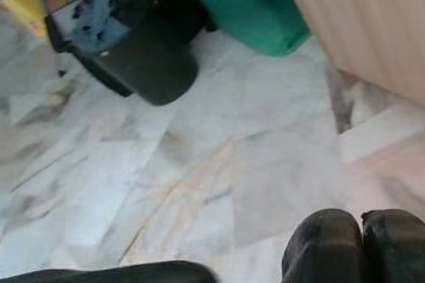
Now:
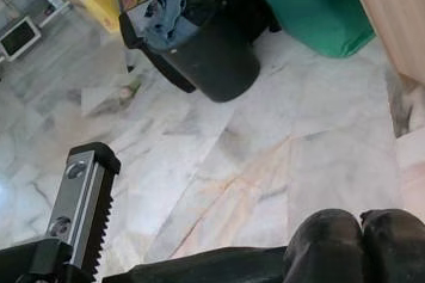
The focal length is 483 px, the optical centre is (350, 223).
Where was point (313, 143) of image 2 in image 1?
[256, 143]
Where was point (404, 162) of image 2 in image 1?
[347, 158]
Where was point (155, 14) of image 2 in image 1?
[83, 15]
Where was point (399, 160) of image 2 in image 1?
[342, 156]
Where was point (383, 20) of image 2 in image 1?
[318, 18]
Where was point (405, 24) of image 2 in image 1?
[339, 20]
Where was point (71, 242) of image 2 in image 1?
moved
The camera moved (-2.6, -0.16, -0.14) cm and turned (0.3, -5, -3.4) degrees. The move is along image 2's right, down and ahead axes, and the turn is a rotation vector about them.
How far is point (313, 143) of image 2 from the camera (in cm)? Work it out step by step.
Same point in image 1: (256, 143)
Lens distortion: small
Without the rotation = (256, 143) rotated by (-0.3, 5, 3.4) degrees = (304, 142)
Shift in x = 304 - 313 = -9 px, too small to triangulate
Depth ~ 139.2 cm
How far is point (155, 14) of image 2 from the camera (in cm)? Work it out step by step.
Same point in image 1: (83, 15)
Lens distortion: small
Without the rotation = (83, 15) rotated by (-0.3, 5, 3.4) degrees = (148, 13)
Shift in x = 148 - 155 = -7 px, too small to triangulate
Depth ~ 160.1 cm
